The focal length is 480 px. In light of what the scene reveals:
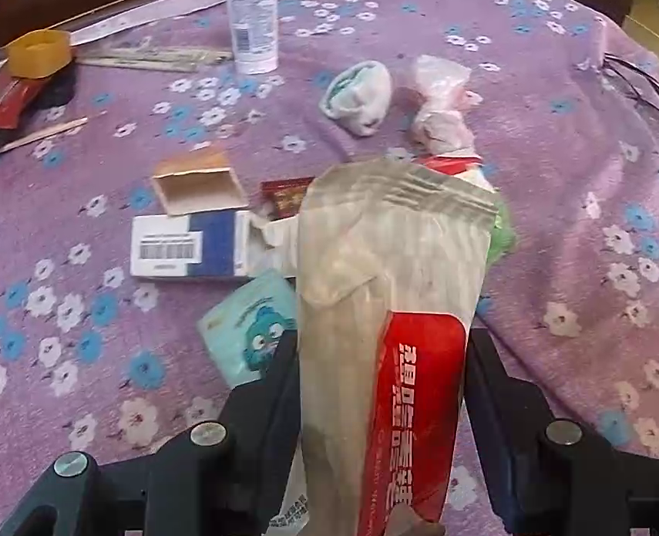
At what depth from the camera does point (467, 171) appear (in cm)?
25.2

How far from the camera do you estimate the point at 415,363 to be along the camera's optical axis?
9.9 cm

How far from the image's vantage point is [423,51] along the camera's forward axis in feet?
1.561

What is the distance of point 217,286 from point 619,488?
0.842 feet

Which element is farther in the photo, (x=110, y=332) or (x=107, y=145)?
(x=107, y=145)

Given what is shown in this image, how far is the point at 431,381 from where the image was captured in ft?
0.331

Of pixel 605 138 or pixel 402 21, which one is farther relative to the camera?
pixel 402 21

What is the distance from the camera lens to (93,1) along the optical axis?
697mm

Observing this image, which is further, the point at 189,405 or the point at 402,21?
the point at 402,21

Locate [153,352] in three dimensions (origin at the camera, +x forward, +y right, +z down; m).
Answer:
(0.260, -0.103, 0.050)

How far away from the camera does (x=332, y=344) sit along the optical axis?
0.324 feet

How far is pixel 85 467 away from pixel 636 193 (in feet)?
1.272

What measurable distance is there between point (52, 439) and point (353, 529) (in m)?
0.210

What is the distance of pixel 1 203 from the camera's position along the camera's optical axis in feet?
1.132

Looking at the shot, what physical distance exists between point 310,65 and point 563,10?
15.05 inches

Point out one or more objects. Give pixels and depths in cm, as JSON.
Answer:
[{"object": "beige-and-red plastic pouch", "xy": [389, 323], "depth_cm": 9.8}]

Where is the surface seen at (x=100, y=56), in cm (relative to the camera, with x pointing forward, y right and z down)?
(49.8, -29.3, -25.0)

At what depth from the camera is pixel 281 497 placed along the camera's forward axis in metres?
0.083
